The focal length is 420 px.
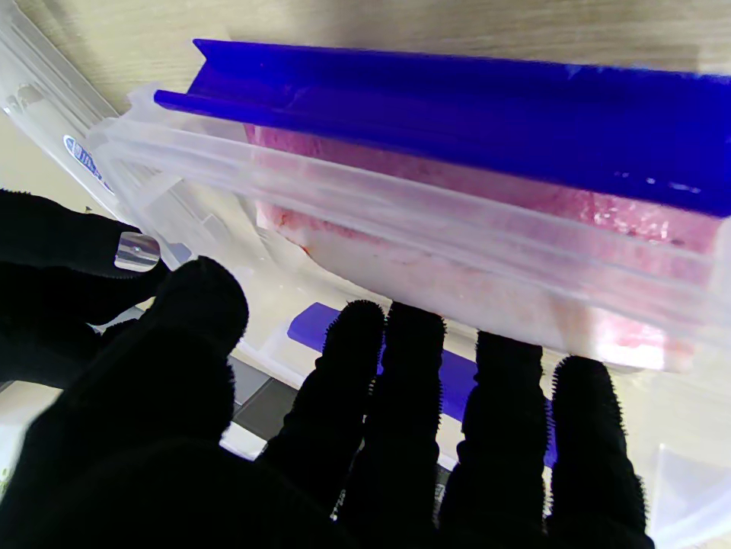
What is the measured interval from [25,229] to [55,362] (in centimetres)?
5.2

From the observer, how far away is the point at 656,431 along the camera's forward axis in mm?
199

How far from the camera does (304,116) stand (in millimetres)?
103

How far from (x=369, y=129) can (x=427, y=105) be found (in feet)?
0.044

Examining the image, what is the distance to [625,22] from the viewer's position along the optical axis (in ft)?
0.315

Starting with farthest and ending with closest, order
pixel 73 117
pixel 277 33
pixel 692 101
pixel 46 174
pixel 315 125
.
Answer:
pixel 46 174
pixel 73 117
pixel 277 33
pixel 315 125
pixel 692 101

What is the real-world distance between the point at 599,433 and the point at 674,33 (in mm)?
96

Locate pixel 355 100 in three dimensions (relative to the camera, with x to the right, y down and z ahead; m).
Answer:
(-0.003, -0.042, 0.101)

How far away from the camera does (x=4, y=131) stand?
1.198 feet

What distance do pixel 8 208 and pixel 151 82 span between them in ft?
0.323

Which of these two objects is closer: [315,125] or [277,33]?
[315,125]

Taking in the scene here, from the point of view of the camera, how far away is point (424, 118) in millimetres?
91

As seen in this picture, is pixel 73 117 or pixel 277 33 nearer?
pixel 277 33

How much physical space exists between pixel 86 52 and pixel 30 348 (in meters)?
0.158

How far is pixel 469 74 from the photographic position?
8.9cm

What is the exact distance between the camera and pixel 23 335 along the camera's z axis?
148 mm

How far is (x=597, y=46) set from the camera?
0.334 feet

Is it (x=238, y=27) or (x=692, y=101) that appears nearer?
(x=692, y=101)

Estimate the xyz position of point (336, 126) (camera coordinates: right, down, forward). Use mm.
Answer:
(-7, -35, 98)

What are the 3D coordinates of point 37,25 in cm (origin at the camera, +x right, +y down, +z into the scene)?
(-17.9, -13.5, 21.6)

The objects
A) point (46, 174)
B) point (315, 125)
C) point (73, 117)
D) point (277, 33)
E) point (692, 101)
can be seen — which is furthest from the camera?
point (46, 174)

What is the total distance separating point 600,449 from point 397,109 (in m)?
0.098

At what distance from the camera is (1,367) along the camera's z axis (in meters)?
0.149
